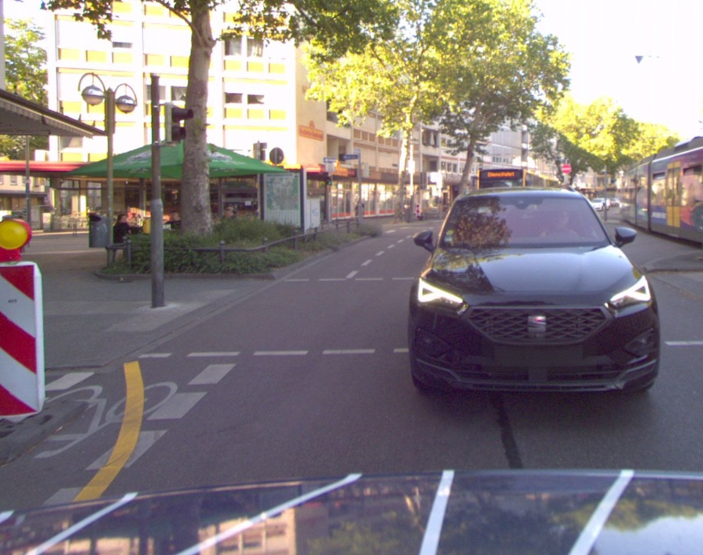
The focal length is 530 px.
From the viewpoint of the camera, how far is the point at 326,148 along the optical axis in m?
36.6

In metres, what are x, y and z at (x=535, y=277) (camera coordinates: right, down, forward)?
(1.41, 0.01, 3.85)

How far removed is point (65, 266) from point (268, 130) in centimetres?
1961

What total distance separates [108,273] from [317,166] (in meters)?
20.1

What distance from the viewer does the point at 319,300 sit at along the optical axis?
9163 mm

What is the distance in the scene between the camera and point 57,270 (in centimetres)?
1392

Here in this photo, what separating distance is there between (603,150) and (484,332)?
7153cm

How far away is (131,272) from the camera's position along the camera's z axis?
11598 mm

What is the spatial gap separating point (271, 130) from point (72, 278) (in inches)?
860

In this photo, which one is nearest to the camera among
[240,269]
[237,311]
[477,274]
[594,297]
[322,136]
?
[594,297]

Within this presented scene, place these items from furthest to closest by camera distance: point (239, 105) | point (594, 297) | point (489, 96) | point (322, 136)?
point (489, 96)
point (322, 136)
point (239, 105)
point (594, 297)

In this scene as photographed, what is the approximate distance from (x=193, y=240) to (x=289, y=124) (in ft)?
74.6

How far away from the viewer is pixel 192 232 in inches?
496

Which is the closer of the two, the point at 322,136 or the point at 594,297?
the point at 594,297

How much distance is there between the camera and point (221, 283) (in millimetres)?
10807

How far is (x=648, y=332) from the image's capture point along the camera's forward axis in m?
3.24

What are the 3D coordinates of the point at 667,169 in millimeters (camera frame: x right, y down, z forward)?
(10841, -3573, 16157)

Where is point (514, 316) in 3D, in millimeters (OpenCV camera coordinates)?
(1074, 257, 3354)

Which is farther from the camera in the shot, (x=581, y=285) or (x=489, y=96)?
(x=489, y=96)

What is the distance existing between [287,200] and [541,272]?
44.9 ft

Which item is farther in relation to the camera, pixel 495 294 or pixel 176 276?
pixel 176 276

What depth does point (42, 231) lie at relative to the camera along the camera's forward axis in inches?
1314

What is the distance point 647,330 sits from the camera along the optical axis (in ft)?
10.6
